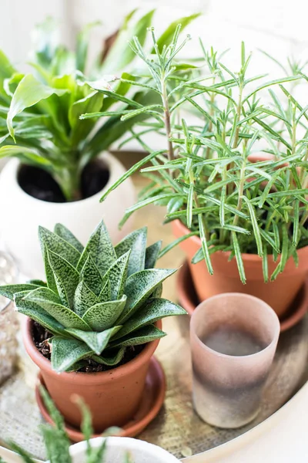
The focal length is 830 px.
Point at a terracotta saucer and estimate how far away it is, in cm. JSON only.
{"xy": [142, 413], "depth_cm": 66.8}
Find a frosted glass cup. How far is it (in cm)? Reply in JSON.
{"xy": [232, 357], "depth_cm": 61.2}
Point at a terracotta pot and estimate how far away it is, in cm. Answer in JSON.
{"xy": [95, 386], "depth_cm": 59.9}
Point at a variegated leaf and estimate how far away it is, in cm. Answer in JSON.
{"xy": [149, 315], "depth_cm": 59.0}
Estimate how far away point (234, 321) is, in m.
0.674
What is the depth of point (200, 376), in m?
0.649
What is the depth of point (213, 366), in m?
0.628
